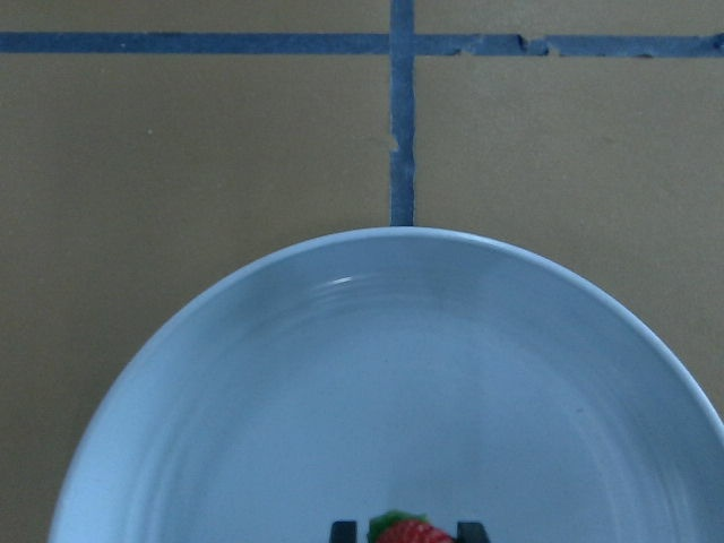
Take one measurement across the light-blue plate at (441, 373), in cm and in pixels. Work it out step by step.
Real size ≈ 17.3 cm
Edges: (114, 385), (696, 385)
Apparent size = 696 − 114 = 582 px
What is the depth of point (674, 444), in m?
0.162
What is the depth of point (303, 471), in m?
0.174
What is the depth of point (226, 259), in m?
0.192
